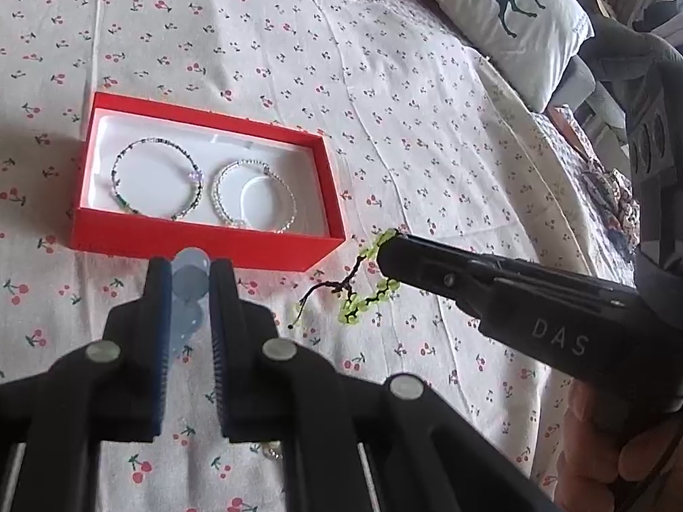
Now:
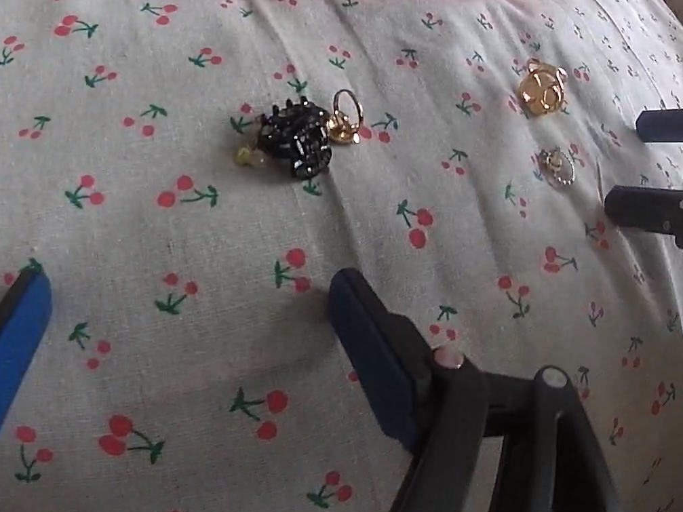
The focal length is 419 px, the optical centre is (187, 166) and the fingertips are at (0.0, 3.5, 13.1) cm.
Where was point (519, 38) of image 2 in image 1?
[302, 333]
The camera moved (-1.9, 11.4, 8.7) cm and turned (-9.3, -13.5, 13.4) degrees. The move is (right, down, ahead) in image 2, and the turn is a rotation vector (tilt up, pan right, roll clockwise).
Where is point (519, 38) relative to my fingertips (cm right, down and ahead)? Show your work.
In image 1: (302, 333)
Lens distortion: too large to triangulate
Estimated depth ≈ 16.4 cm
Right of the camera ≈ 17.8 cm
Down from the camera ≈ -6.9 cm
Offset = (right, down, depth) - fingertips = (17.8, -6.9, 16.4) - (0.0, 3.5, 13.1) = (17.8, -10.4, 3.3) cm
Between the fingers? no
